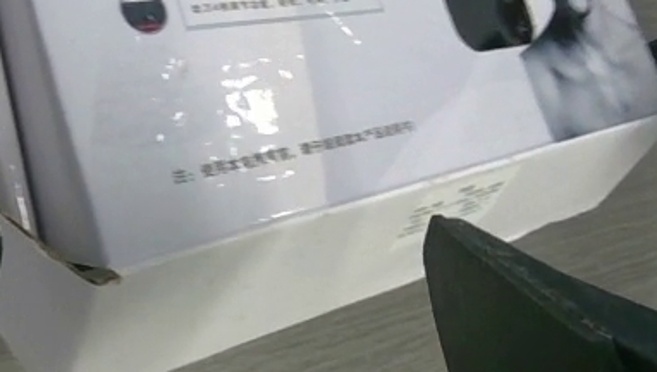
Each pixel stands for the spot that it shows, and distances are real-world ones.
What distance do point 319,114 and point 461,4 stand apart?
80mm

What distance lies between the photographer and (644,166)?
502 millimetres

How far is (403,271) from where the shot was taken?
0.892 feet

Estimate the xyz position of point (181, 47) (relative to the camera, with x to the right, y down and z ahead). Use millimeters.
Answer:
(-39, -37, 193)

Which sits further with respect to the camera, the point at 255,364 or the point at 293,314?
the point at 255,364

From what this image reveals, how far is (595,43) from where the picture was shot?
0.303 meters

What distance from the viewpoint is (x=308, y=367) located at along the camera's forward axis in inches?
12.58

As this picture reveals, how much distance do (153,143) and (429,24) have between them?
11.0cm

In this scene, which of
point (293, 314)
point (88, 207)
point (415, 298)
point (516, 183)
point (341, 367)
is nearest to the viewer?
point (88, 207)

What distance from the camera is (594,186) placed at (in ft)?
1.044

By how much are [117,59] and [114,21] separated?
0.41 inches

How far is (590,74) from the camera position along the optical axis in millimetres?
295

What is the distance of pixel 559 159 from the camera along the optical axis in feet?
0.916

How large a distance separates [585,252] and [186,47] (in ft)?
1.072

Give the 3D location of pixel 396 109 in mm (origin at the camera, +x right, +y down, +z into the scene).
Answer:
(20, -23, 230)

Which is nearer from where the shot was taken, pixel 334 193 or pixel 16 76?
pixel 16 76

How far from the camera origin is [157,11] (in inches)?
7.51

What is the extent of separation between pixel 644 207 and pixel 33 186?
41.5cm

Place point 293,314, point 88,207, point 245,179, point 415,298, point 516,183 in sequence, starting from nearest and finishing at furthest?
point 88,207
point 245,179
point 293,314
point 516,183
point 415,298

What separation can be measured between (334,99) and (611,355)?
142 millimetres

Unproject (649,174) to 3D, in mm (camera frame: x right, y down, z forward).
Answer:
(201, -8, 504)

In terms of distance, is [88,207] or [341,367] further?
[341,367]

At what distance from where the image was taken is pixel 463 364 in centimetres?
13.4
